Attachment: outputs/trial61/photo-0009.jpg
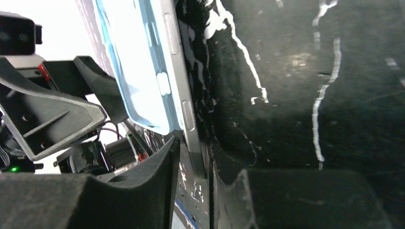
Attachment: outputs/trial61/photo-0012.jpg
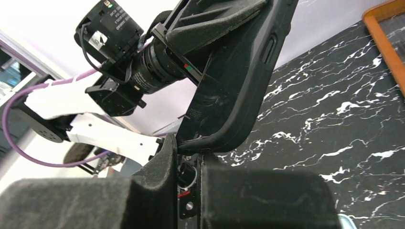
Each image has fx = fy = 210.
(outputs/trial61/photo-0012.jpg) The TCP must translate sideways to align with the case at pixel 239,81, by 2.9 centimeters right.
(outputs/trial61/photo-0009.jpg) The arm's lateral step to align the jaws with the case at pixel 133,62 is 6.0 centimeters left.
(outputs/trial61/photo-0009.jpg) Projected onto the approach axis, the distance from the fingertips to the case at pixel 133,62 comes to 9.3 centimeters.
